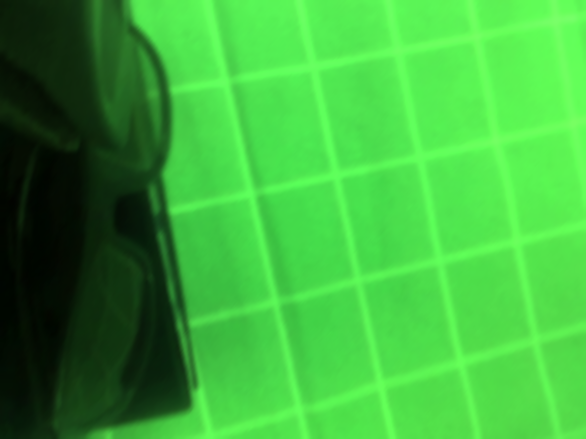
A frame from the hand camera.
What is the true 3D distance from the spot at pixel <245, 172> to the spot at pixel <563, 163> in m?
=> I get 0.151 metres.
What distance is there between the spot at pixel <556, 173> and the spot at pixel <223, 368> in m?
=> Just about 0.178 metres.
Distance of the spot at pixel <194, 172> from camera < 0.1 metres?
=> nope
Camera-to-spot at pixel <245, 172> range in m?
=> It's 0.236 metres away.
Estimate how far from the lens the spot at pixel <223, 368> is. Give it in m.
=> It's roughly 0.238 metres from the lens.
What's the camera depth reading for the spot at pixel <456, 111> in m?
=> 0.255 metres, roughly.
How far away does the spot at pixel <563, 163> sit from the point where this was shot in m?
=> Roughly 0.266 metres.
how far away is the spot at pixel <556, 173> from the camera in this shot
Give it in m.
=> Looks like 0.265 metres.
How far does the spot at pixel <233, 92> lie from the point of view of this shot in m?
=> Around 0.234 metres.
